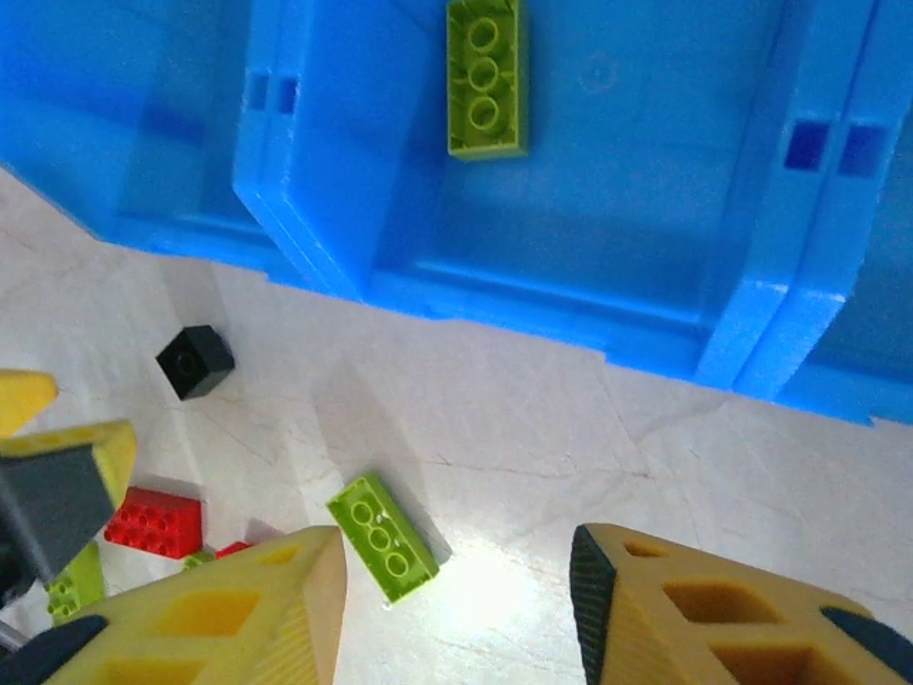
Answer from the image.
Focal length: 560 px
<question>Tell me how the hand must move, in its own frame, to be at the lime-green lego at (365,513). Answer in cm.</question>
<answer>Move the gripper 4.7 centimetres left, 14.1 centimetres down and 16.2 centimetres forward.</answer>
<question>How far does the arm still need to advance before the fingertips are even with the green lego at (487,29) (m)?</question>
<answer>0.204 metres forward.</answer>
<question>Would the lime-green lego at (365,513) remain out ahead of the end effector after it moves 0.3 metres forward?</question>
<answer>no</answer>
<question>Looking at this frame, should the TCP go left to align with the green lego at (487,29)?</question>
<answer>no</answer>
